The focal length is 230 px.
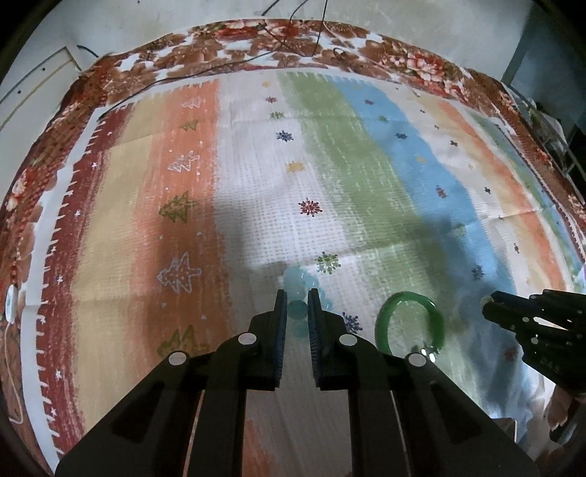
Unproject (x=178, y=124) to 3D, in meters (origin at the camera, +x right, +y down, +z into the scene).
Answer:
(-0.176, -0.176, 0.269)

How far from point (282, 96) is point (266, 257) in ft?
0.961

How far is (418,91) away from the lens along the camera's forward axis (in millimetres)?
460

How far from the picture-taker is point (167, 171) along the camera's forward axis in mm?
226

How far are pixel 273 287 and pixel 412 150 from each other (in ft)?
0.963

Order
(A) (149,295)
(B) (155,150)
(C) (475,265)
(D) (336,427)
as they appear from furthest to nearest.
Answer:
(B) (155,150) → (C) (475,265) → (A) (149,295) → (D) (336,427)

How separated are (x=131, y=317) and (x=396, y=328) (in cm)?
23.2

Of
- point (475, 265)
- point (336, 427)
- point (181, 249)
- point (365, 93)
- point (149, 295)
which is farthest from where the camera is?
point (365, 93)

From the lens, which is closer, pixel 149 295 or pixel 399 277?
pixel 149 295

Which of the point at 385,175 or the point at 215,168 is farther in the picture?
the point at 385,175

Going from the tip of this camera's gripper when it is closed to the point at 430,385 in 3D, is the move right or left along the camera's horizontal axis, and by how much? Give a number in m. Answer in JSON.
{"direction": "right", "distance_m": 0.038}

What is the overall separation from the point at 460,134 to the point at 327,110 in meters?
0.335

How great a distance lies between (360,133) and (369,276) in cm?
21.9

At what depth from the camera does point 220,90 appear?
323mm

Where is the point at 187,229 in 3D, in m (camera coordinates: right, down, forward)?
(-0.103, -0.012, 0.195)

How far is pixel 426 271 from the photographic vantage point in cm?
20.4

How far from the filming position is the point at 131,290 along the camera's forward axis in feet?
0.527

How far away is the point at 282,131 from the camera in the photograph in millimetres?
277

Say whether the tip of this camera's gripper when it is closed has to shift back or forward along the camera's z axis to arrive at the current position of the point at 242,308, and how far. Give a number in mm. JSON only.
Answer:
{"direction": "forward", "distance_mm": 39}

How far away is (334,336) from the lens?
0.249 feet

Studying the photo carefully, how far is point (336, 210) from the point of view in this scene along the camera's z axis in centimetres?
22.5

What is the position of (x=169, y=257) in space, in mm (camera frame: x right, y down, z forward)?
(-116, 13, 181)

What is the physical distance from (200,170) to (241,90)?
0.214 metres

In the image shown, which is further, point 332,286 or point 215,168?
point 215,168

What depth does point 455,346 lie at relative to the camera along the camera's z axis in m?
0.168

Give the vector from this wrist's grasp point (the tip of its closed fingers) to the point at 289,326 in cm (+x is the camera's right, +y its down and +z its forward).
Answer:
(-0.5, 3.1, 3.7)

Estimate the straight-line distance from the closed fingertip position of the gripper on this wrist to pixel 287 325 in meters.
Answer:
0.048
